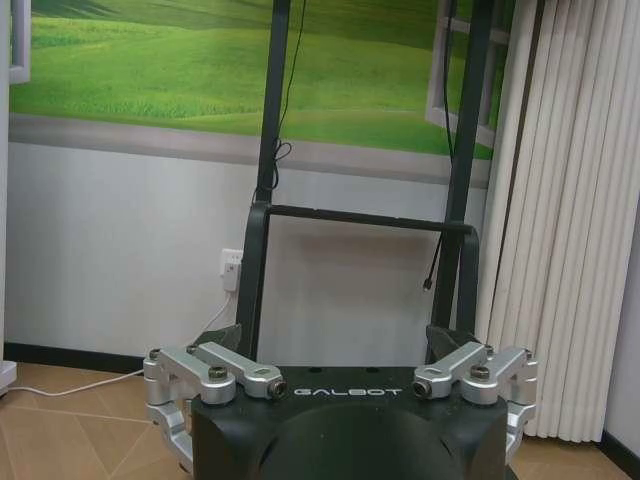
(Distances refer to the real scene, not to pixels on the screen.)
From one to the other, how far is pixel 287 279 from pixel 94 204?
559mm

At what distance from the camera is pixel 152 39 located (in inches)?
34.85

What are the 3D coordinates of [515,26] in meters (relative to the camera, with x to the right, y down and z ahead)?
(0.469, -0.470, 0.815)

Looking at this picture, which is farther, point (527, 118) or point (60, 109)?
point (60, 109)

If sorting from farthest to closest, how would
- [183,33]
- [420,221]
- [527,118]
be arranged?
1. [183,33]
2. [527,118]
3. [420,221]

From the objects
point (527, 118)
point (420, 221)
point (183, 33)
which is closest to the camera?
point (420, 221)

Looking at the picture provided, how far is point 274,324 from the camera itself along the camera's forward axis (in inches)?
37.81

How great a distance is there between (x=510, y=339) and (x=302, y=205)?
61.0 cm

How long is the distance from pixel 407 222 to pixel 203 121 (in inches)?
22.98

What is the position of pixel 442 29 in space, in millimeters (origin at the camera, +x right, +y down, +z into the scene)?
(317, -497, 875)

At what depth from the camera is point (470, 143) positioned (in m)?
0.816

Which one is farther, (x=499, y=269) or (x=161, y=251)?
(x=161, y=251)

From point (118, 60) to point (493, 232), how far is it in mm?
1038

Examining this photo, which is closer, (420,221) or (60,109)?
(420,221)

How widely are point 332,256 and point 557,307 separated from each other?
0.559 meters

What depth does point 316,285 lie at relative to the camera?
948mm

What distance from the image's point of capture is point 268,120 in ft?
2.608

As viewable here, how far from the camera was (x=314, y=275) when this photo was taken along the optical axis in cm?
94.5

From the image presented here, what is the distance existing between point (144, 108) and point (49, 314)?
0.634 metres

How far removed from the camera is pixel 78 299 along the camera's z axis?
0.955 m

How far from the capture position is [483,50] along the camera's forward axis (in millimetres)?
796

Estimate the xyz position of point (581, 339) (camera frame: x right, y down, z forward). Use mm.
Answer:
(636, 277, 825)

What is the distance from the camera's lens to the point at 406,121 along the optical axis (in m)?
0.901
